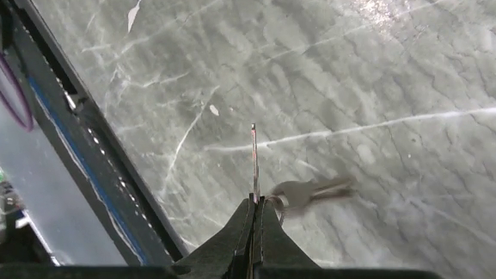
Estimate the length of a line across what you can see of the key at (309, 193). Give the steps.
True size ≈ 3.7 cm
Edges: (277, 196), (344, 191)
Apparent size = √((344 − 277)² + (196 − 191)²) = 67 px
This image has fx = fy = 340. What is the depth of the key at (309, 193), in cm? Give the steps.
Depth = focal length × true size ÷ apparent size = 340 × 3.7 ÷ 67 = 18.8 cm
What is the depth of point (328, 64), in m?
0.146
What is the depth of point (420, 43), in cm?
12.1
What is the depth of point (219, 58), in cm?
18.6
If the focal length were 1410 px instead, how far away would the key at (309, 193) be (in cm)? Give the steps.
Depth = focal length × true size ÷ apparent size = 1410 × 3.7 ÷ 67 = 77.9 cm
